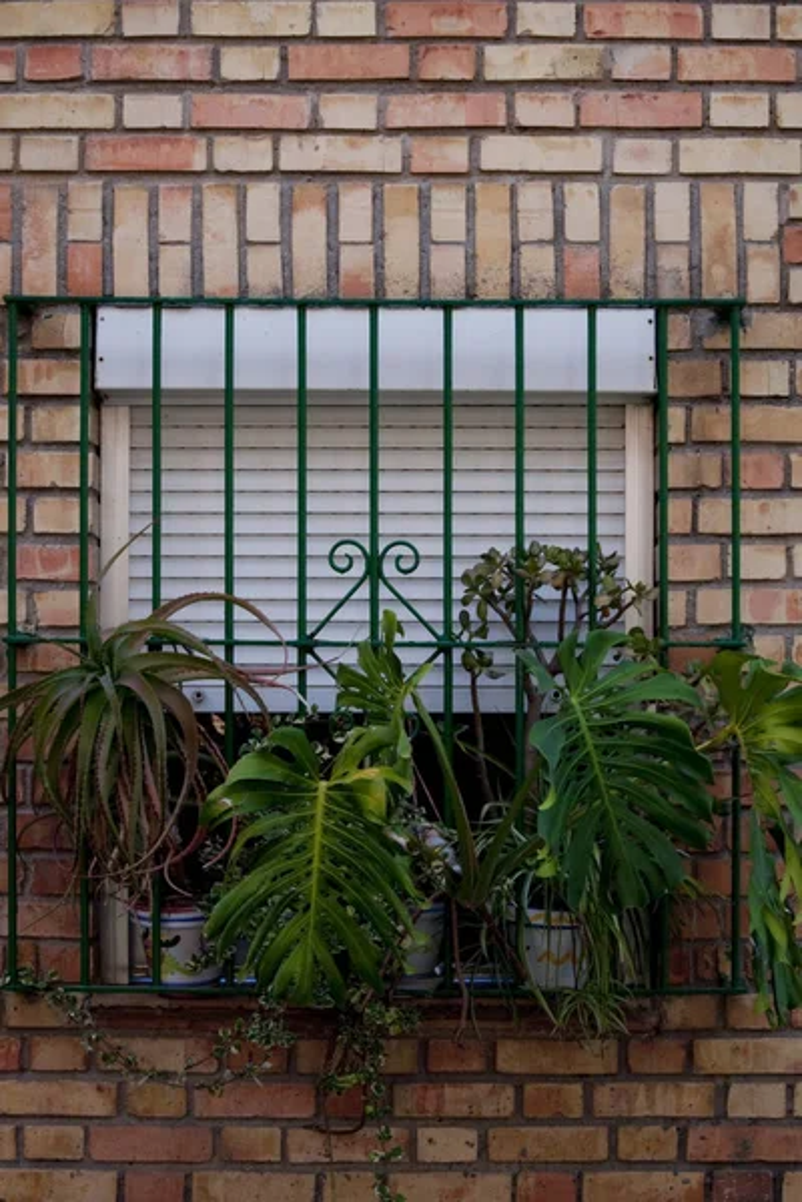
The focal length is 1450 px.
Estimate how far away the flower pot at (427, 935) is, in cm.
282.0
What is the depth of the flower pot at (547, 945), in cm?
279.3
